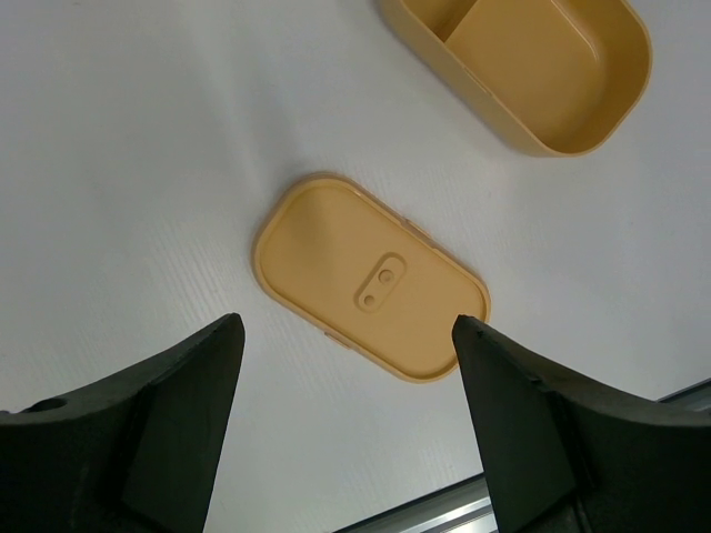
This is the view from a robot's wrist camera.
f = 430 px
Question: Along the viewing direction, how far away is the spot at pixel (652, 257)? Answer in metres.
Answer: The spot at pixel (652, 257) lies at roughly 0.360 metres from the camera.

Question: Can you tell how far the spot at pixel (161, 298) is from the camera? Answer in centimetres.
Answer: Seen from the camera, the spot at pixel (161, 298) lies at a depth of 30.0 centimetres.

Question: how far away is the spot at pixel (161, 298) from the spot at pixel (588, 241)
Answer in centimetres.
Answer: A straight line from the spot at pixel (588, 241) to the spot at pixel (161, 298) would be 32.9 centimetres long.

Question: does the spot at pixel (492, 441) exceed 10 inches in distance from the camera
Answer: No.

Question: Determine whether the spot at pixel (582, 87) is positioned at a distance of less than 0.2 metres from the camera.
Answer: No.

